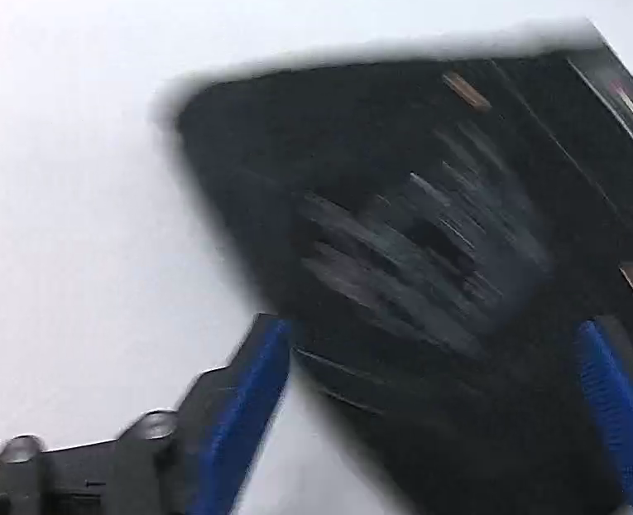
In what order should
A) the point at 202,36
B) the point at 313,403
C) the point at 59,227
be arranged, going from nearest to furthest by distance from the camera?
the point at 313,403 < the point at 59,227 < the point at 202,36

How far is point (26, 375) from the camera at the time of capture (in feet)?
0.53

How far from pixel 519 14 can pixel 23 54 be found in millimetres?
378

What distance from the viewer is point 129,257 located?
19.4 cm

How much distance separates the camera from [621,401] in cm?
7.9

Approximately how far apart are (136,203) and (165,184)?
0.65 inches

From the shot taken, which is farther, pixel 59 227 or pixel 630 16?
pixel 630 16

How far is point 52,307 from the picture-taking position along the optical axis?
7.03 inches

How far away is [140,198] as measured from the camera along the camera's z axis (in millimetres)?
214

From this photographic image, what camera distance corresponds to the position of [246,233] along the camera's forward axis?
190mm

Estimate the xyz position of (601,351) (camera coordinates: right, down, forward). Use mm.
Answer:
(57, 21, 92)

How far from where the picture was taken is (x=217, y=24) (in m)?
0.32

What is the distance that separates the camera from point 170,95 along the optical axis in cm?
26.3

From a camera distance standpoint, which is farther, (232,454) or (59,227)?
(59,227)

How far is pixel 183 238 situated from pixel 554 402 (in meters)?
0.15

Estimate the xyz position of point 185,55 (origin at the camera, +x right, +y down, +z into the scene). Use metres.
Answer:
(-0.084, -0.118, 0.289)

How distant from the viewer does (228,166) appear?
205mm

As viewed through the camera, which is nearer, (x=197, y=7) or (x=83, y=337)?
(x=83, y=337)

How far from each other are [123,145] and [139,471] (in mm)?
198

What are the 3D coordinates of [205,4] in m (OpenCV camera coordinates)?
(-0.089, -0.178, 0.336)

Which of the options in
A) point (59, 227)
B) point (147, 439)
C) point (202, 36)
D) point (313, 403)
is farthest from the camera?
point (202, 36)

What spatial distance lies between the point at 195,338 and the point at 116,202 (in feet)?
0.26

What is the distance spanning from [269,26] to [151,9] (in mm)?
97
